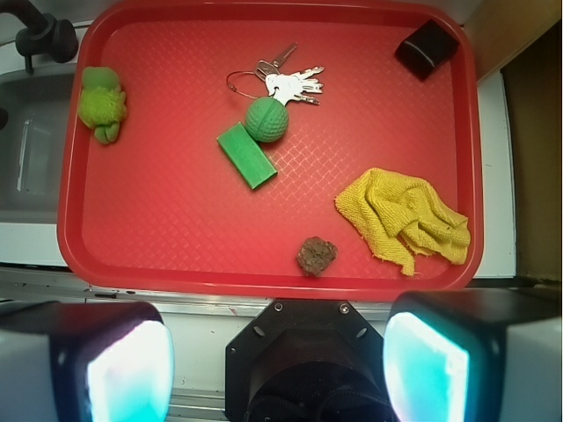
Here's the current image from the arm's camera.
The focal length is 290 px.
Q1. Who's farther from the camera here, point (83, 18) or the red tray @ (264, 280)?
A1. point (83, 18)

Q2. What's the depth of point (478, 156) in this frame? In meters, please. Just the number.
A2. 0.272

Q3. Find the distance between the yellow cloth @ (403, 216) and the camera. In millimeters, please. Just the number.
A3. 255

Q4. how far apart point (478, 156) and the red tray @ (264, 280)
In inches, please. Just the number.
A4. 9.5

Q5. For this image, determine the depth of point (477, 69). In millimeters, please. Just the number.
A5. 290

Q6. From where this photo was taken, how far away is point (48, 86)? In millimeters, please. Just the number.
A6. 311

